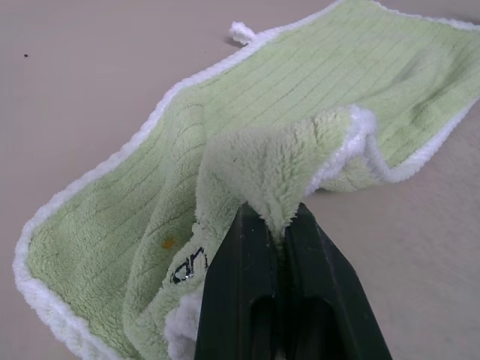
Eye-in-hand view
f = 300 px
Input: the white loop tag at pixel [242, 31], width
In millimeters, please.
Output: 12 mm.
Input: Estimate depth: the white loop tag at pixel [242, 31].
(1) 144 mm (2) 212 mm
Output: 2
